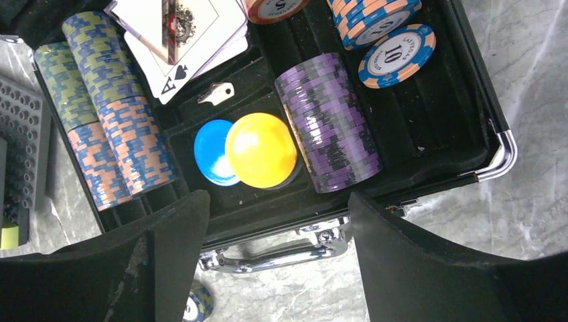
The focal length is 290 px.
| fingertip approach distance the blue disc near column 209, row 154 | 6.1 cm |
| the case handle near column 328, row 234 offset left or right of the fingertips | 2.9 cm right |
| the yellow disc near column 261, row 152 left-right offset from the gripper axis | 1.3 cm left |
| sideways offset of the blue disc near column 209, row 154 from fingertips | 5.4 cm left |
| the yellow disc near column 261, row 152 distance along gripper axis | 4.5 cm |
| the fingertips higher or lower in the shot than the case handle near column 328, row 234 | higher |
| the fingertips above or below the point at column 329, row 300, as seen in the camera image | above |
